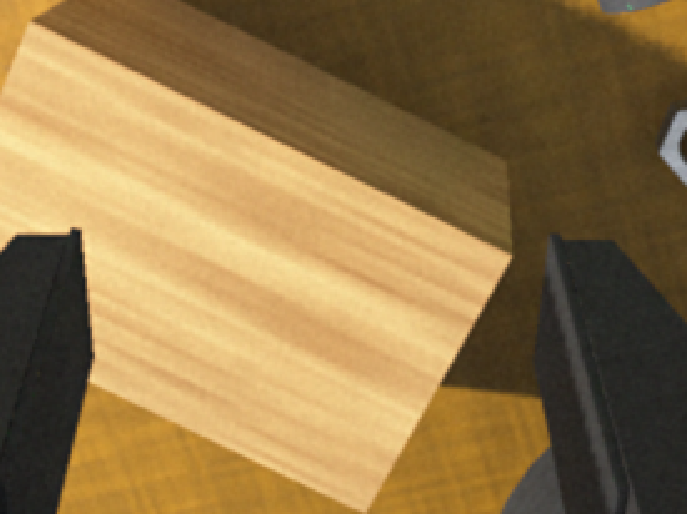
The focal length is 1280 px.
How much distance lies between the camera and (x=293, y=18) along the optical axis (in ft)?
0.691

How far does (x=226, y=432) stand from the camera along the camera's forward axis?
0.631 ft

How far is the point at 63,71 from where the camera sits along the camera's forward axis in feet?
0.569

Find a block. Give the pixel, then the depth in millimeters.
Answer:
(238, 230), 180 millimeters

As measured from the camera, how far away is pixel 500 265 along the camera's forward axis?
178 mm

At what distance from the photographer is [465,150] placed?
8.28 inches
